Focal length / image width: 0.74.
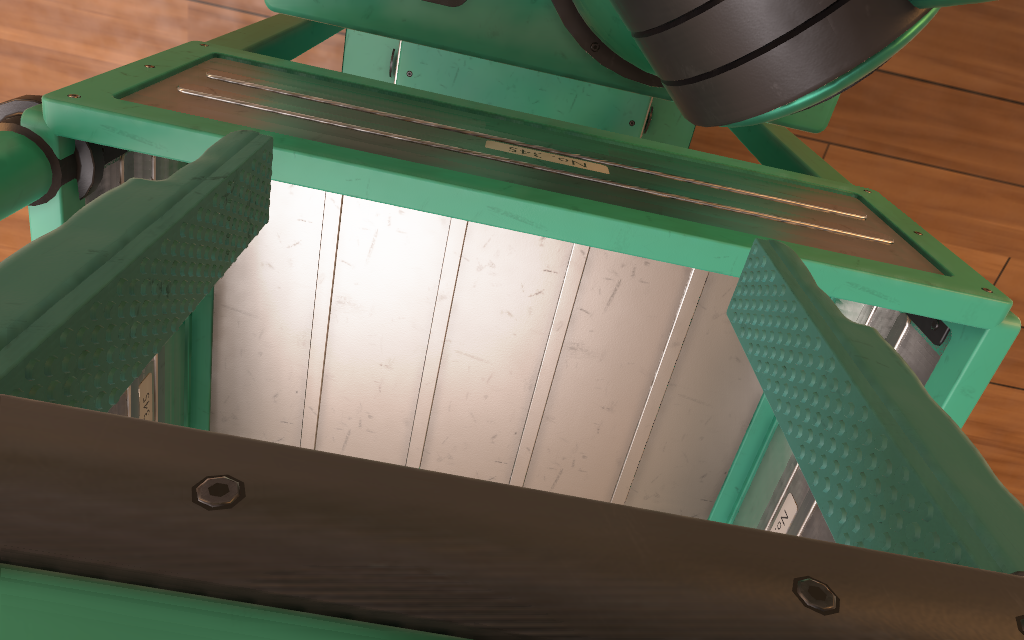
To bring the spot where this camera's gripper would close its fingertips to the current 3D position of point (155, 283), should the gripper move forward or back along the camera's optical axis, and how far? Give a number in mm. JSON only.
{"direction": "back", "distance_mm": 70}

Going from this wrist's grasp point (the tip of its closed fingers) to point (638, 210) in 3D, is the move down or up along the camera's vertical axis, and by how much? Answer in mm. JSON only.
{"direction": "up", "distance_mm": 27}

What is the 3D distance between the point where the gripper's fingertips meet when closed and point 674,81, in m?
0.159

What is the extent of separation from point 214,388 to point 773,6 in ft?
1.552

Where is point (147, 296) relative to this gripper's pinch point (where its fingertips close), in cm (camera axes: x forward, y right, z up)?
(-7.1, -6.4, -2.0)

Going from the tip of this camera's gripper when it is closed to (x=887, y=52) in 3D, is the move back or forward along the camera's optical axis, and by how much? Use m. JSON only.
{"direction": "forward", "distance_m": 0.077}

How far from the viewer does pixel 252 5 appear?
1.242 meters

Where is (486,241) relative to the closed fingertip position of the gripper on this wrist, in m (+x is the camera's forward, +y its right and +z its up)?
(0.312, -0.017, 0.029)

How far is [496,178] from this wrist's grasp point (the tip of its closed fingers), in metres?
0.167

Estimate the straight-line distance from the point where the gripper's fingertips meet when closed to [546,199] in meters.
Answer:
0.144

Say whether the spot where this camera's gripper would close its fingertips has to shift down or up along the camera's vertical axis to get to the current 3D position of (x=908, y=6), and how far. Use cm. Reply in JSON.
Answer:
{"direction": "up", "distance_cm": 8.7}

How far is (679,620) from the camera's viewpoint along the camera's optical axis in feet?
0.227

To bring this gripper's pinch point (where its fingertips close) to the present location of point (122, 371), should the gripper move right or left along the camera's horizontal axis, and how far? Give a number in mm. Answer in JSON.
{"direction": "left", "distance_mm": 66}

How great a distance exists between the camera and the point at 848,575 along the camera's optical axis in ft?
0.259

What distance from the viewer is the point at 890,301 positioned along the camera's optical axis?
0.359m

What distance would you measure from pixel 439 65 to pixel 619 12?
31.15 inches

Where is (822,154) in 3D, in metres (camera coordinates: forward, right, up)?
(1.331, 0.541, 0.288)

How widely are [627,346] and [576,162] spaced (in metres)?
0.177

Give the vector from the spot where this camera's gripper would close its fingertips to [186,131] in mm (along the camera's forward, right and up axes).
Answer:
(123, -140, 57)

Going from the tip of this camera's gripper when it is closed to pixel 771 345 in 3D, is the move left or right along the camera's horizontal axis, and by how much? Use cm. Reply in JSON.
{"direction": "right", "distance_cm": 6.2}
